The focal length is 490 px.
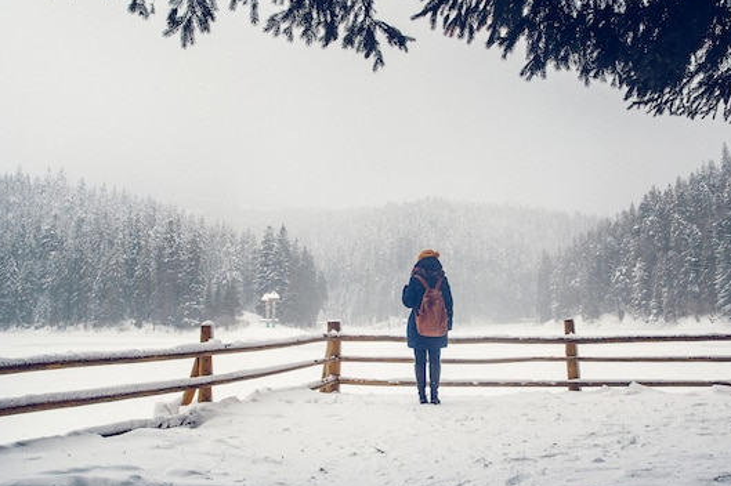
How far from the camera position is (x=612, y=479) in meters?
3.36

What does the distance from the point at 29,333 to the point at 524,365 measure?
214ft

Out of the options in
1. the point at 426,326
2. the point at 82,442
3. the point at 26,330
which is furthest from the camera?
the point at 26,330

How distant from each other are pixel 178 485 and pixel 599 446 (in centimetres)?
350

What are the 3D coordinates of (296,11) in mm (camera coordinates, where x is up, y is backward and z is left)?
(1652, -3469, 490)

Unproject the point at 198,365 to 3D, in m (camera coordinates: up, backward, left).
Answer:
(-1.46, -6.02, 2.00)

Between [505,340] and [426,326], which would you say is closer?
[426,326]

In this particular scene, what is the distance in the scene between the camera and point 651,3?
121 inches

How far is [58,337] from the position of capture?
201 feet

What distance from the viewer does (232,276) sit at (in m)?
69.9

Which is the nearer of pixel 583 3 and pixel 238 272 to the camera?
pixel 583 3

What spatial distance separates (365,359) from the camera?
870 centimetres

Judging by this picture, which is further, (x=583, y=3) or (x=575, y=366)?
(x=575, y=366)

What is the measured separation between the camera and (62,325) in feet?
224

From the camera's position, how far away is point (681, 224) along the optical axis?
5922cm

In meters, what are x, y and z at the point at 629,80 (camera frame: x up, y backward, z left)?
(1.19, -3.47, -1.94)

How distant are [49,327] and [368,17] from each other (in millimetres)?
78926

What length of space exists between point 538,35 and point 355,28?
133cm

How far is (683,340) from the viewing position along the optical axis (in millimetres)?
7964

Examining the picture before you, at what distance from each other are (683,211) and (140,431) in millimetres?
72116

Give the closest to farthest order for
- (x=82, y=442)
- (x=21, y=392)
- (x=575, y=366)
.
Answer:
(x=82, y=442)
(x=575, y=366)
(x=21, y=392)

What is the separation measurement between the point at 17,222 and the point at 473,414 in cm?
9423

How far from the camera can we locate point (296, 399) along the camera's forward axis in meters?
6.87
